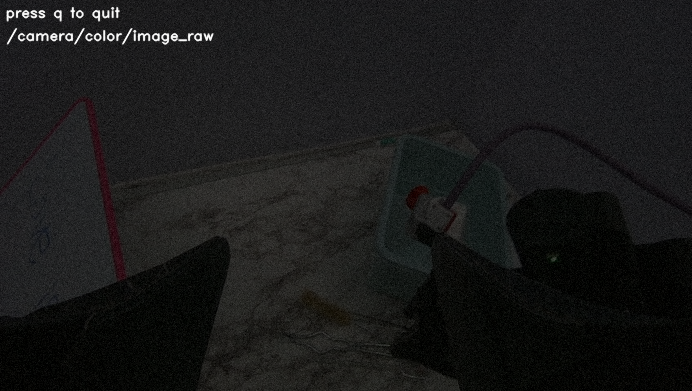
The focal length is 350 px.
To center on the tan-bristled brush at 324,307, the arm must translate left.
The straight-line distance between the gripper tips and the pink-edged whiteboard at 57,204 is 38.7 centimeters.
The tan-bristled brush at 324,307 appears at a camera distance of 55.3 centimeters.
